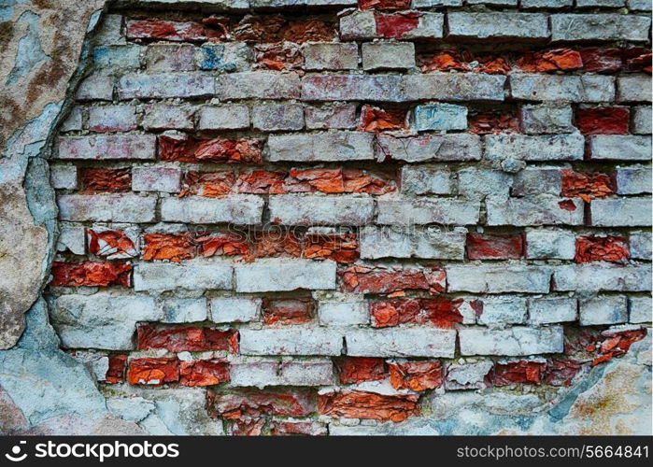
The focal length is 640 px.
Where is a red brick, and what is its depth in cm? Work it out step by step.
Location: (210, 149)
Edges: (159, 147), (262, 152)
Apparent span = sqrt((262 - 159)^2 + (152 - 147)^2) = 103 px
Physical span: about 23.9 cm
Depth = focal length * physical span / apparent span = 640 * 23.9 / 103 = 148.5 cm
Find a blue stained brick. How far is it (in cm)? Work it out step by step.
Location: (440, 117)
Edges: (415, 117), (466, 117)
Apparent span = 466 - 415 = 51 px
Physical span: about 11.8 cm
Depth = focal length * physical span / apparent span = 640 * 11.8 / 51 = 148.1 cm
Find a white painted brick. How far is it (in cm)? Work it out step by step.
Location: (401, 342)
Edges: (347, 343), (455, 342)
Apparent span = sqrt((455 - 347)^2 + (343 - 342)^2) = 108 px
Physical span: about 25.1 cm
Depth = focal length * physical span / apparent span = 640 * 25.1 / 108 = 148.7 cm
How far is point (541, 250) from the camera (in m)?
1.48
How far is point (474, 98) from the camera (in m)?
1.47
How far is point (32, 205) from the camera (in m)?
1.45
